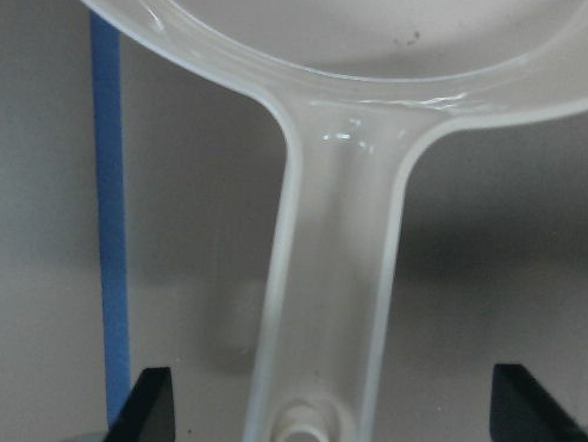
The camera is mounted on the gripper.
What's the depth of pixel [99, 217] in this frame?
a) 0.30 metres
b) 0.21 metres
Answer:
b)
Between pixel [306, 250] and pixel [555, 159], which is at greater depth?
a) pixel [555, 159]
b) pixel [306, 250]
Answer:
a)
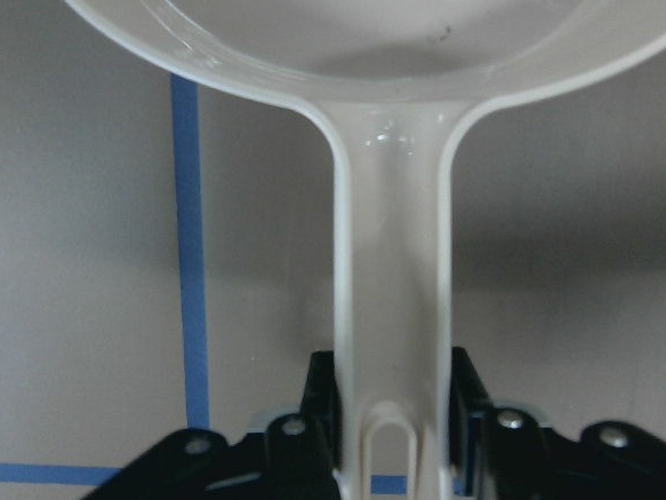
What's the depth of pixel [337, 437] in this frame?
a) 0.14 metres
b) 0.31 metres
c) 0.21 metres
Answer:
a)
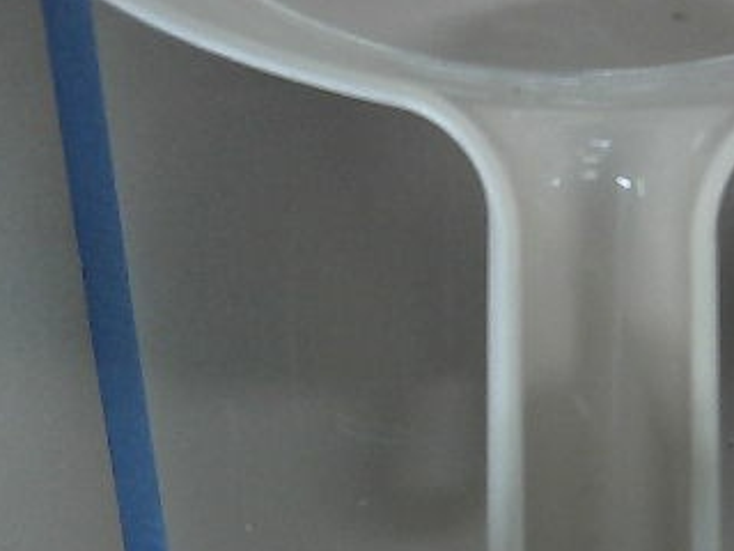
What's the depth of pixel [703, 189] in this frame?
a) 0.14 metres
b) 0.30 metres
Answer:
a)
